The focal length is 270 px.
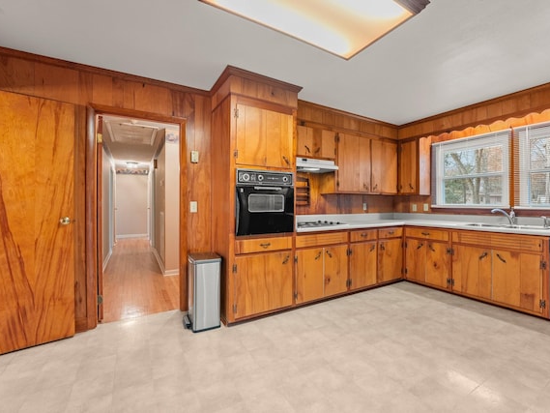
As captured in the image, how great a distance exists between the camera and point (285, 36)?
2088 millimetres

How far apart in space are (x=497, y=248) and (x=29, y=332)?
474cm

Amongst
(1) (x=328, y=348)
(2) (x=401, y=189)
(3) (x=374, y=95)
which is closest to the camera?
(1) (x=328, y=348)

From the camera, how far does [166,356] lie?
2.17 m

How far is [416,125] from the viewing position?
4.31 meters

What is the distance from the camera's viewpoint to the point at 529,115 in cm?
322

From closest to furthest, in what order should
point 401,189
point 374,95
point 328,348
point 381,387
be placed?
point 381,387
point 328,348
point 374,95
point 401,189

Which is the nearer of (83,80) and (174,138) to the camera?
(83,80)

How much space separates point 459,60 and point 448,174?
221 cm

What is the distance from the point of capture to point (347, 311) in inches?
117

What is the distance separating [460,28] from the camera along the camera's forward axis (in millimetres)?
1990

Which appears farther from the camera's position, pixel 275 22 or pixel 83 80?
pixel 83 80

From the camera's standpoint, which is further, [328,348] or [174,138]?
[174,138]

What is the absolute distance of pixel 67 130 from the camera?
2443 millimetres

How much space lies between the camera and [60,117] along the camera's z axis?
2413 millimetres

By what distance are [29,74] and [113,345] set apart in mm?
2512

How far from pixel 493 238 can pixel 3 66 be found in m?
5.20

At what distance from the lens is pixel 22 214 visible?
2283 millimetres

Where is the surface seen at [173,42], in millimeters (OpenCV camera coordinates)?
(-828, -1348, 2214)

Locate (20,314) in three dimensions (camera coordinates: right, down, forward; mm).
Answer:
(-2101, 896, 2275)

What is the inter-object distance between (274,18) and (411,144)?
3.47m

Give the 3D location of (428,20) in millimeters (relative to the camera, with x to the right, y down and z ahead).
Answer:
(1116, -1344, 1901)

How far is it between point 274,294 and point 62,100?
2796 millimetres
